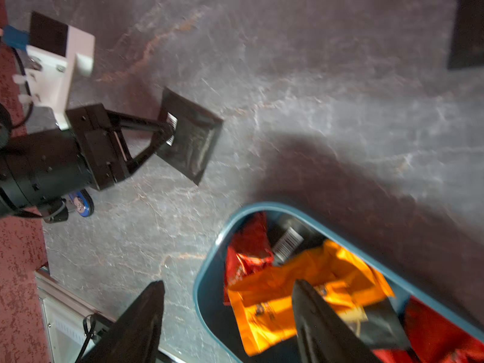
the black packet seen at column 187, row 150 left/right of gripper - left
the black packet seen at column 187, row 150 approach-axis distance ahead of gripper - 18.3 centimetres
fingertips → the red pouch seen at column 250, row 255 - 10.2 centimetres
sideways offset of the white barcode label seen at column 290, row 240 from fingertips - right by 6.9 centimetres
